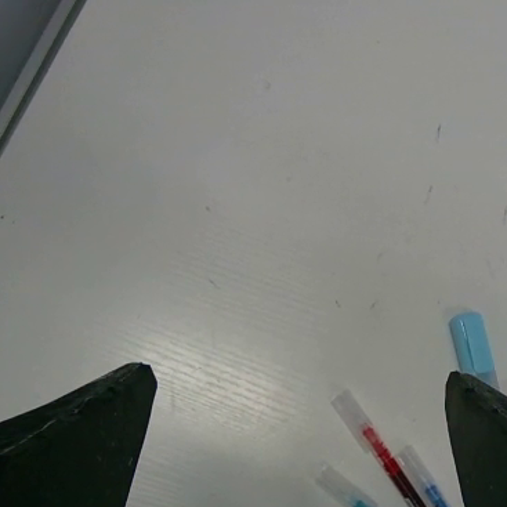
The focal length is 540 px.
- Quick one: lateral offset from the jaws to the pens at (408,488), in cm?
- right 6.7 centimetres
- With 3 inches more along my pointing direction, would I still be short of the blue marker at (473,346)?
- yes
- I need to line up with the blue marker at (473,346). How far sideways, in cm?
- right 11.6 centimetres
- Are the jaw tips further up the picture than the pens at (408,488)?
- yes
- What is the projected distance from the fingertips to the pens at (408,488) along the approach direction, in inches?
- 2.5 inches
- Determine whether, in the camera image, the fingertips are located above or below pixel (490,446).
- above
